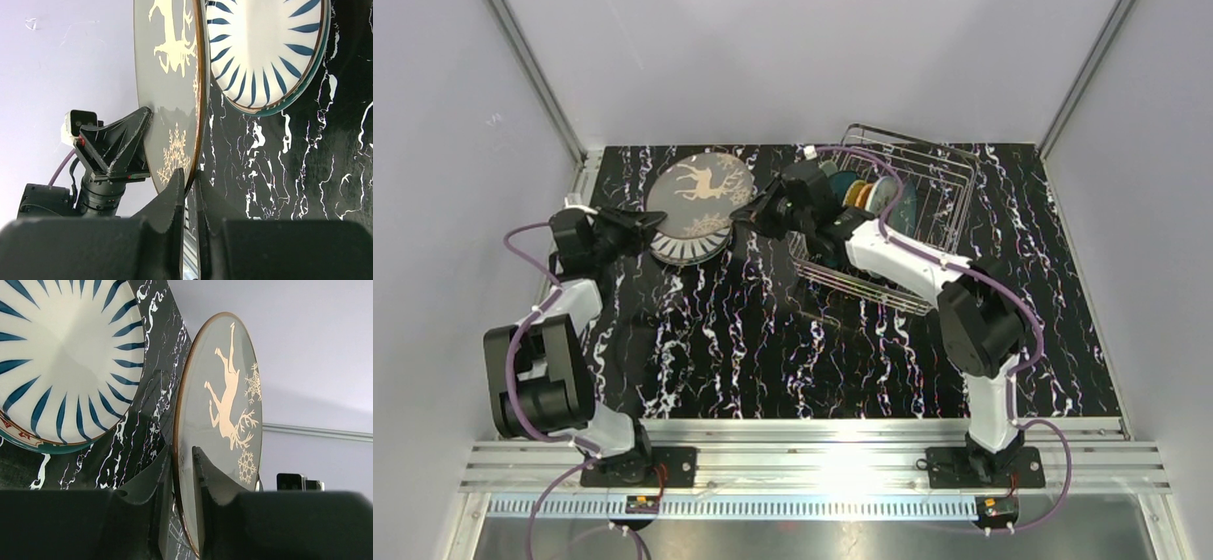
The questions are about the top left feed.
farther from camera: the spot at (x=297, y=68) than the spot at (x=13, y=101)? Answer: nope
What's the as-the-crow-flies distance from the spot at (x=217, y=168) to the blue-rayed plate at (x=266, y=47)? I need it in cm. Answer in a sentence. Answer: My estimate is 24.7 centimeters.
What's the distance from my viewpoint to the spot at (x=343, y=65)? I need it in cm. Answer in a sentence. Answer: The camera is 24.7 centimeters from the spot at (x=343, y=65).
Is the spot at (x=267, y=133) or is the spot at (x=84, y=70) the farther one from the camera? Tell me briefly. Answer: the spot at (x=84, y=70)
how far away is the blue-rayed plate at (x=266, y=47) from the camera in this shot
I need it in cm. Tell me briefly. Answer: Around 30.5 centimeters.
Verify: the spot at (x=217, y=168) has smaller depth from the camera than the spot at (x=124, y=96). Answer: yep
